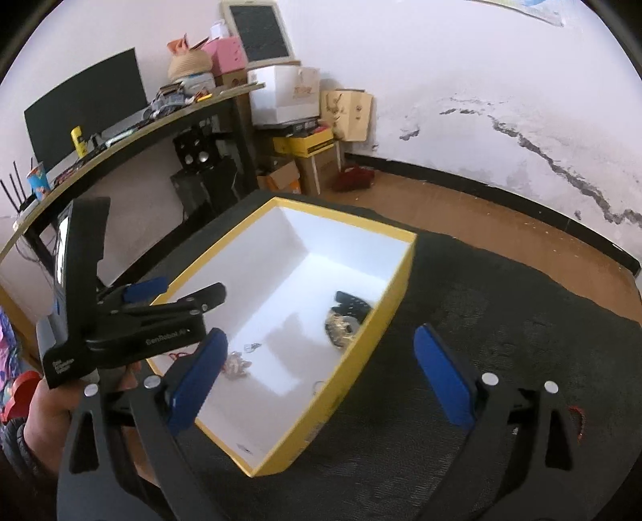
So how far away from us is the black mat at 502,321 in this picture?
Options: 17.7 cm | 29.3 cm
29.3 cm
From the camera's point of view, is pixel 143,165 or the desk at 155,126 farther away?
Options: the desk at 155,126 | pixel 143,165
pixel 143,165
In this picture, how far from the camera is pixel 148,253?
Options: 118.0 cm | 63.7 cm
118.0 cm
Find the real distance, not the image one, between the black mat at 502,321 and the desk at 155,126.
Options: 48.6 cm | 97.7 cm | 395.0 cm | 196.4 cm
97.7 cm
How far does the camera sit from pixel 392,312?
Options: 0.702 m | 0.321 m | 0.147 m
0.321 m
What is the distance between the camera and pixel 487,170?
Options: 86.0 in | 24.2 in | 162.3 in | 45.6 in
45.6 in
